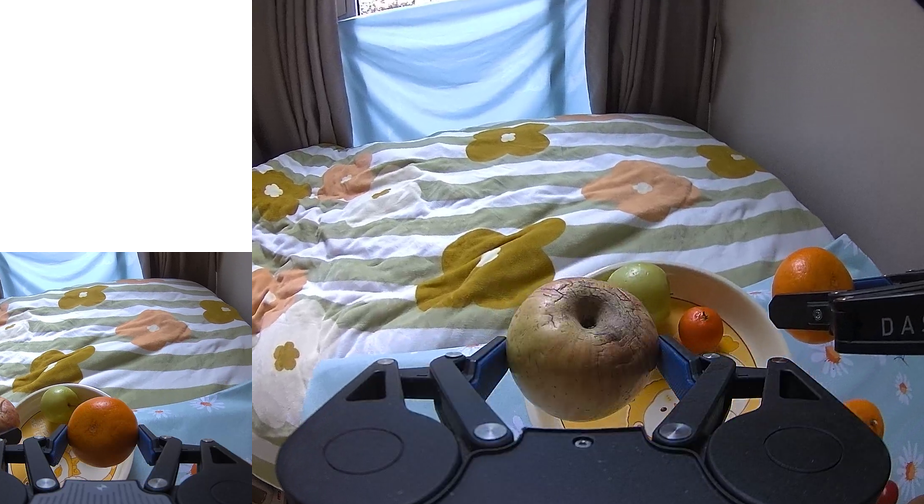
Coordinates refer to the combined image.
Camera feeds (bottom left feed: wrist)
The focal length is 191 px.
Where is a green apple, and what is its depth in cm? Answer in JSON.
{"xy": [57, 404], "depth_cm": 25.8}
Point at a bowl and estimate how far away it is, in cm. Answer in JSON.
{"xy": [29, 402], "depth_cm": 29.2}
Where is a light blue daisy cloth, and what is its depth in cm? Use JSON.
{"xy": [226, 415], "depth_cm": 25.2}
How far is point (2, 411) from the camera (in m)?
0.187
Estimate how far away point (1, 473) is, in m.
0.057
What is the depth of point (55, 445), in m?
0.101
